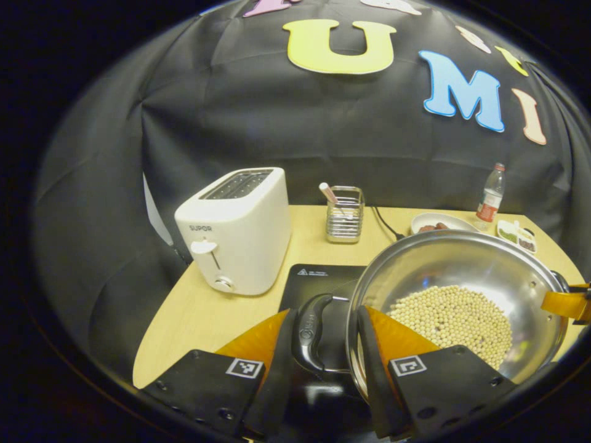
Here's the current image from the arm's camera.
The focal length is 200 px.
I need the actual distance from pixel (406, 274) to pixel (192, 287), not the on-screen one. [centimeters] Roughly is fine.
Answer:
35 cm
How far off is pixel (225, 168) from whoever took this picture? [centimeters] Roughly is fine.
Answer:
56 cm
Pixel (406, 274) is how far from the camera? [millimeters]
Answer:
198 mm
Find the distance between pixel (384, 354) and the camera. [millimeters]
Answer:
69 mm
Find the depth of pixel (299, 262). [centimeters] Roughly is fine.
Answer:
38 cm
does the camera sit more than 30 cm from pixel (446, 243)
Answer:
No
